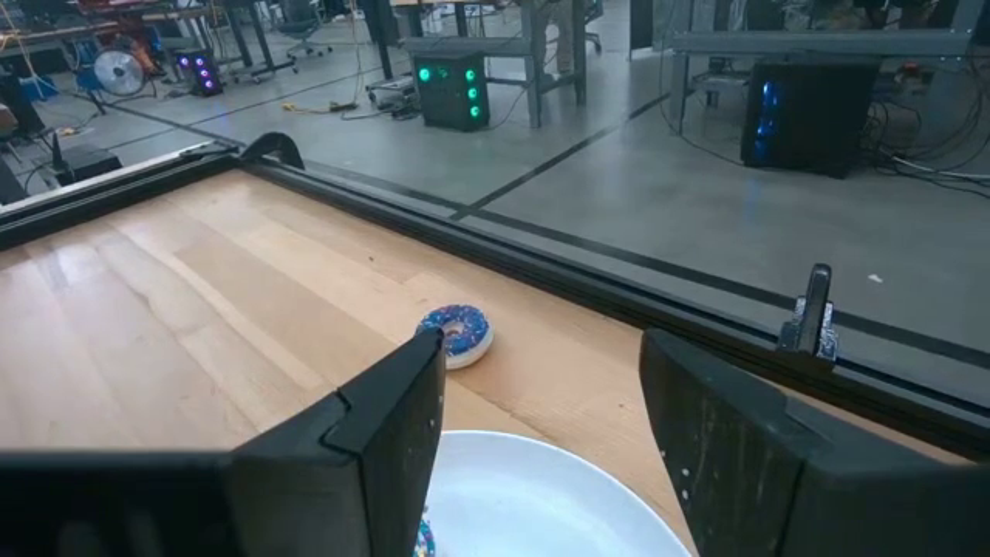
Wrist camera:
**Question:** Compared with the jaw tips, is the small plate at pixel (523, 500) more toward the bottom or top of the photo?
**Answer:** Bottom.

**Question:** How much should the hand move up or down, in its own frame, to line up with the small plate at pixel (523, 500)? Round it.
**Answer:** Down by 10 cm.

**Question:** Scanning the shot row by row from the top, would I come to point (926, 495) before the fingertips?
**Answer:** No.

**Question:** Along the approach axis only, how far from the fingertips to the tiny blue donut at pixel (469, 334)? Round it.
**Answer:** 18 cm.

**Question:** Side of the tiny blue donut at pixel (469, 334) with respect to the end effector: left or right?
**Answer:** Left.

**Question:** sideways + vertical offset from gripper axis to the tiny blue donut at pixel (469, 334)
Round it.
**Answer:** Left by 3 cm, down by 8 cm.

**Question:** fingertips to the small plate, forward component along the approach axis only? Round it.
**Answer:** 7 cm.

